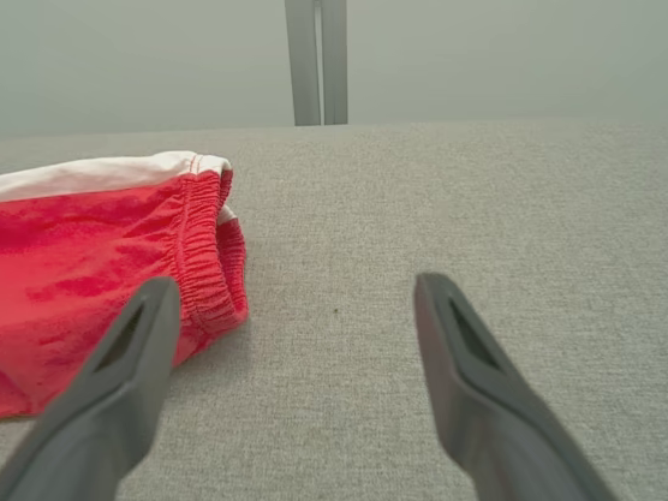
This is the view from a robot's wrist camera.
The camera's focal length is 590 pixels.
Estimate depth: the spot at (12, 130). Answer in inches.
Approximately 32.8 inches.
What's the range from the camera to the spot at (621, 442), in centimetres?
About 23.2 centimetres.
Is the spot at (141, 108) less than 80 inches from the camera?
Yes
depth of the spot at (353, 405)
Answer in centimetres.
Somewhere near 24.3 centimetres.
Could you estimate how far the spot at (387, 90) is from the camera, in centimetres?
About 80.3 centimetres.
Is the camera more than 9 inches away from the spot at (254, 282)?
Yes
